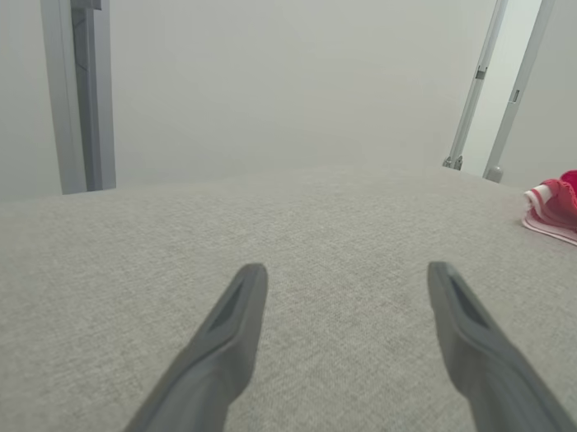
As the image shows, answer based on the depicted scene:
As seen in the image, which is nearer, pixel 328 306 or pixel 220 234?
pixel 328 306

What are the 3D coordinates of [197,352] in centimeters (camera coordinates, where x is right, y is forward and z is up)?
(-1.7, 8.0, -2.6)

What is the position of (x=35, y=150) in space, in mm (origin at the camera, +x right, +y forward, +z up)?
(-288, 513, 74)

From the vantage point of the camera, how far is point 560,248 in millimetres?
268

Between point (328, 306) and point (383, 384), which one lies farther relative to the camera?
point (328, 306)

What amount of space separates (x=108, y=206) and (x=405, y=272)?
0.581 ft

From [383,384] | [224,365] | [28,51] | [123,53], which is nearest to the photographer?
[224,365]

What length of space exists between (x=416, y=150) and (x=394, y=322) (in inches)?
37.20

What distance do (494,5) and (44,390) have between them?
4.025 feet

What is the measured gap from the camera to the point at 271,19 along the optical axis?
2.118 feet

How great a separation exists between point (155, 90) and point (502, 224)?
18.78 inches

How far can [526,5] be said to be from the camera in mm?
973

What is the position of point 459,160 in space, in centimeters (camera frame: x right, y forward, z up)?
(52.3, 119.2, 17.2)

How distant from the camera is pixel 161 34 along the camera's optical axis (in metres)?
0.560

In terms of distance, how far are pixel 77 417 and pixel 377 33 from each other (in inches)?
32.55

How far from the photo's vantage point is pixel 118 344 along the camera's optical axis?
14.1 cm

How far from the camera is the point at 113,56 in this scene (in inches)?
21.14

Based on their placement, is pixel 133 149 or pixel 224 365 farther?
pixel 133 149

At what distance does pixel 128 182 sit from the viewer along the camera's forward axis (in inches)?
23.98

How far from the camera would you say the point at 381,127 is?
2.981 feet

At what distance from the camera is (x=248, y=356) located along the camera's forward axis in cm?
8.5

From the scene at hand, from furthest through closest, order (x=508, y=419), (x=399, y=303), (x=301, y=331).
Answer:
(x=399, y=303), (x=301, y=331), (x=508, y=419)

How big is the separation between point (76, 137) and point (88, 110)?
3.6 cm
